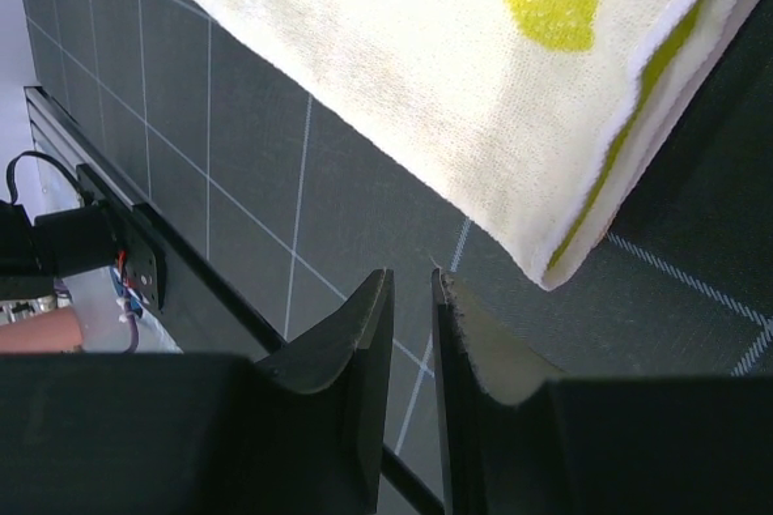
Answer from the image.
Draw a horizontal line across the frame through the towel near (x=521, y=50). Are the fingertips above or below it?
below
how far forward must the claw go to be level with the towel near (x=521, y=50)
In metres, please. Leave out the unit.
0.056
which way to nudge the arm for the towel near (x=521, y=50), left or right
right
